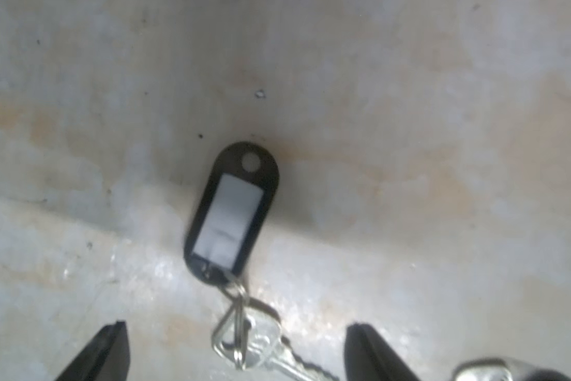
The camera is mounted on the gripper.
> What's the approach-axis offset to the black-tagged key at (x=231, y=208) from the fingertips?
The remaining forward travel before the fingers are even with the black-tagged key at (x=231, y=208) is 0.033m.
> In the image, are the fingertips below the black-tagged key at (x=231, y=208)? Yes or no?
Yes.
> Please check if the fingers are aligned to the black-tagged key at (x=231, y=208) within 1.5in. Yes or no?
yes
